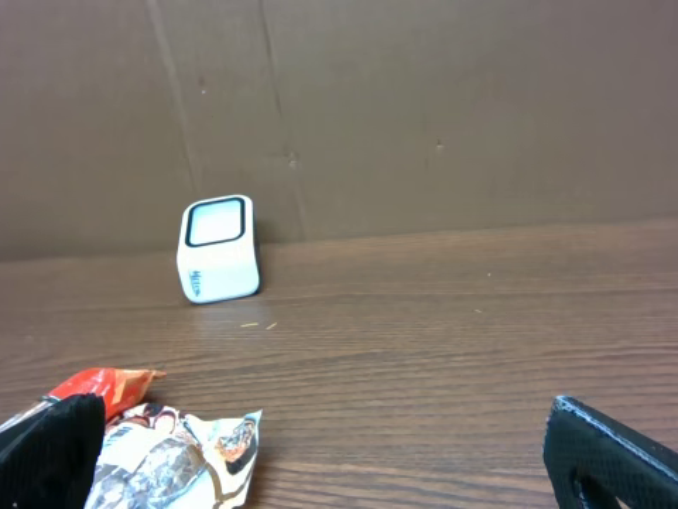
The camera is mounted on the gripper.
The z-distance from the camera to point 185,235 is 541 mm.
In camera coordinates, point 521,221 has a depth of 608 mm.
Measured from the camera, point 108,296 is 589 mm away.
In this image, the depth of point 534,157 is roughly 570 mm.
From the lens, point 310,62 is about 557 mm away.
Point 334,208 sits 639 mm from the camera.
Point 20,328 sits 540 mm from the camera.
